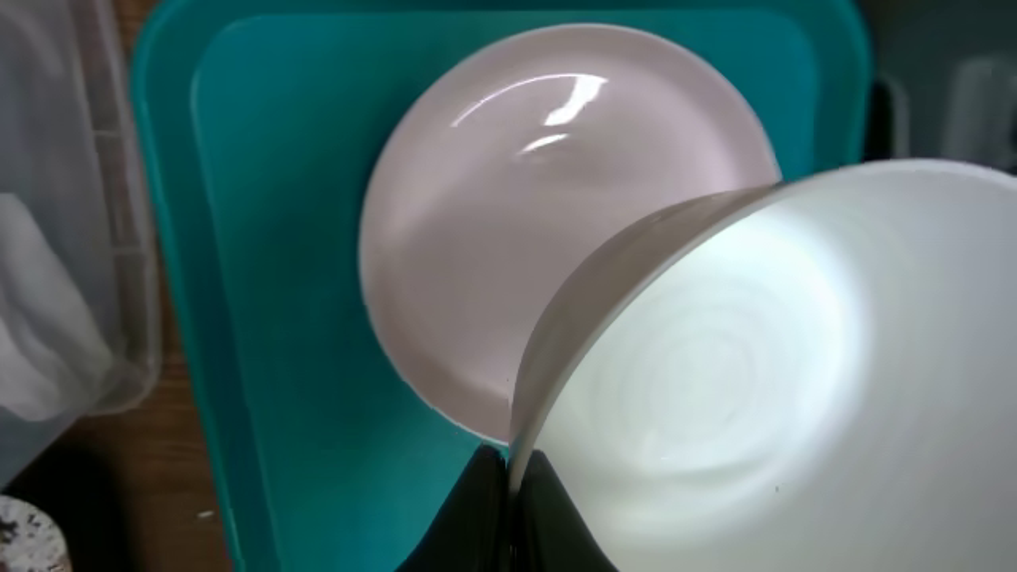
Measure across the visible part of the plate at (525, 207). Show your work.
Actual size ~ 17.6 cm
Opposite edges: (383, 347), (689, 50)
Apparent size = sqrt((689 - 383)**2 + (347 - 50)**2) = 426 px
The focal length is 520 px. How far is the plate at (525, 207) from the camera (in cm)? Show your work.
Distance = focal length * actual size / apparent size = 520 * 17.6 / 426 = 21.5 cm
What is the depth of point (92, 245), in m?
0.21
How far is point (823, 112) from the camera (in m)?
0.24
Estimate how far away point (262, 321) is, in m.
0.23
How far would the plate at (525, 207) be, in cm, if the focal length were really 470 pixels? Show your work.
Distance = focal length * actual size / apparent size = 470 * 17.6 / 426 = 19.4 cm
